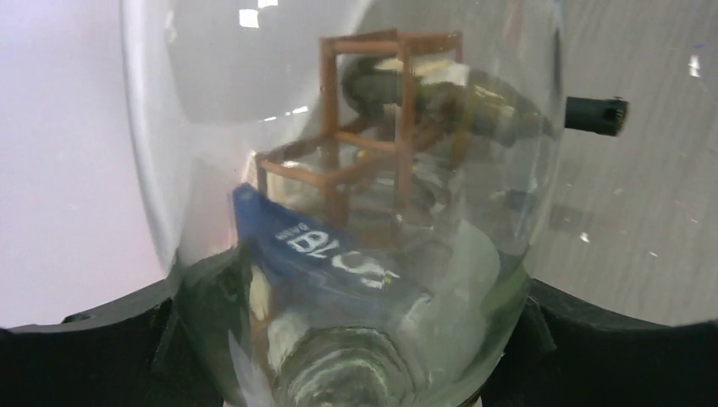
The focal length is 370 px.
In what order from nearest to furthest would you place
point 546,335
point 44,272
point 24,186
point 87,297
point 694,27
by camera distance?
1. point 546,335
2. point 694,27
3. point 24,186
4. point 44,272
5. point 87,297

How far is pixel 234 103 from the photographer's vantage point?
313 mm

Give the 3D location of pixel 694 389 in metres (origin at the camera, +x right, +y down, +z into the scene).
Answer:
(0.043, 0.023, 0.046)

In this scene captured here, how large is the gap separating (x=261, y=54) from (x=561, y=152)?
14.77 inches

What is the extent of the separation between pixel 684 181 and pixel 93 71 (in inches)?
28.57

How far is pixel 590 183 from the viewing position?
43.0cm

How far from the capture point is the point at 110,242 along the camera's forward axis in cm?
55.6

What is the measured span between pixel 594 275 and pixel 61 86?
27.00 inches

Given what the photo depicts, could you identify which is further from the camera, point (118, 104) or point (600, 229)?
point (118, 104)

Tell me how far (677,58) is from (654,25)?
61 mm

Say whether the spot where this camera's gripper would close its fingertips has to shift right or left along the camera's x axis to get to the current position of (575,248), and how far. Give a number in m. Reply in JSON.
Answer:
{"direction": "right", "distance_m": 0.250}

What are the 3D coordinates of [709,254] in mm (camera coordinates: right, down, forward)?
(340, 47, 351)

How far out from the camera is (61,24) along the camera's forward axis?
1.484ft

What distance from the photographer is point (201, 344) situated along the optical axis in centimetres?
10.1

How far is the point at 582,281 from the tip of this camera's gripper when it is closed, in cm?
35.8

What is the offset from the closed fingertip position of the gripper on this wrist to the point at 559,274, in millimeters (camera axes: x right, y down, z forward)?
(231, 60, 264)

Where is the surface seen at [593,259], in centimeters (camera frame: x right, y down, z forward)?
(26.0, 5.9, 40.1)

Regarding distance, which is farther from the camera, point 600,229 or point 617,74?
point 617,74

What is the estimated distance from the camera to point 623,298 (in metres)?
0.375

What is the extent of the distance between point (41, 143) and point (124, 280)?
0.769ft

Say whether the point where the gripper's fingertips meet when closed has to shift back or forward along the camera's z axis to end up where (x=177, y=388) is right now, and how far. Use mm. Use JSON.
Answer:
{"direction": "back", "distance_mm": 60}

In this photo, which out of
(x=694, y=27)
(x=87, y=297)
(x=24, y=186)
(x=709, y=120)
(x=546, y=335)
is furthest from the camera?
(x=87, y=297)

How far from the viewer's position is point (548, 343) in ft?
0.245

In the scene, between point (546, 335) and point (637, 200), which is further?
point (637, 200)

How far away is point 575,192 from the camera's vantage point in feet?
1.430

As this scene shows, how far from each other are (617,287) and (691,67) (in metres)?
0.271

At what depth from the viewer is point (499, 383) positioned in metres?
0.103
